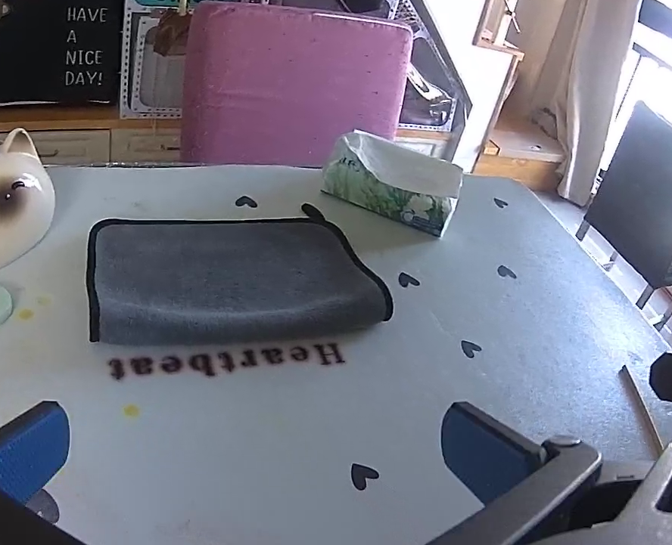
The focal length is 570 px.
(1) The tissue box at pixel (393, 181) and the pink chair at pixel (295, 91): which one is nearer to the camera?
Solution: the tissue box
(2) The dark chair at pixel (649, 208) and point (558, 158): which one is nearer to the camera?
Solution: the dark chair at pixel (649, 208)
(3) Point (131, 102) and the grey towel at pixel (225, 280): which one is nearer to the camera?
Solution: the grey towel at pixel (225, 280)
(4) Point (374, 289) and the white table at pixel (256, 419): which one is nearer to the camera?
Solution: the white table at pixel (256, 419)
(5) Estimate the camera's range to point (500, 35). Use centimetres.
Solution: approx. 215 centimetres
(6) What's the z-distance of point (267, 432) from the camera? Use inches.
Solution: approx. 18 inches
